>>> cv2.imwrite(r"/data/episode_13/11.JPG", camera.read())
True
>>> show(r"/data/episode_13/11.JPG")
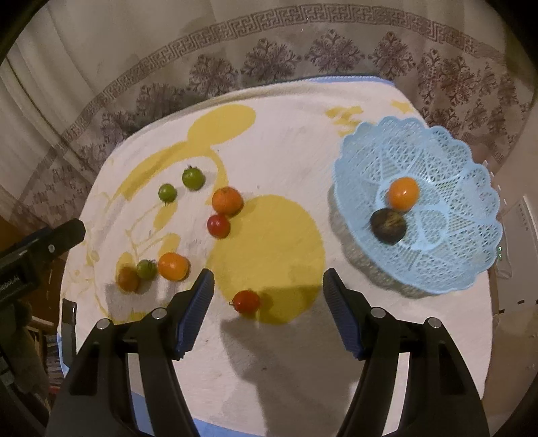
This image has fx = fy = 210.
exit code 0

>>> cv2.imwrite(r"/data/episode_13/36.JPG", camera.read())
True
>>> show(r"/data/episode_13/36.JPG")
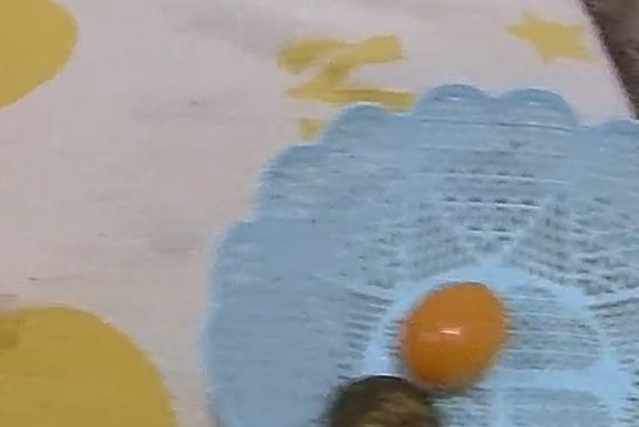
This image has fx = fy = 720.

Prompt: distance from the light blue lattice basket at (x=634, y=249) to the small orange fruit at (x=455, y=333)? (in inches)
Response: 3.8

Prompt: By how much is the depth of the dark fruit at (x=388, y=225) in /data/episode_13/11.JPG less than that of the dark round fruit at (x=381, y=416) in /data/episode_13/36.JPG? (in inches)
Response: 2.3

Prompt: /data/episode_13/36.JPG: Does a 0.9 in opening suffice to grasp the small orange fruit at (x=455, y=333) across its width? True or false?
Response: false

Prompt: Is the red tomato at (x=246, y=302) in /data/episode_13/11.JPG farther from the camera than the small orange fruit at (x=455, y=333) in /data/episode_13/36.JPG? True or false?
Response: false

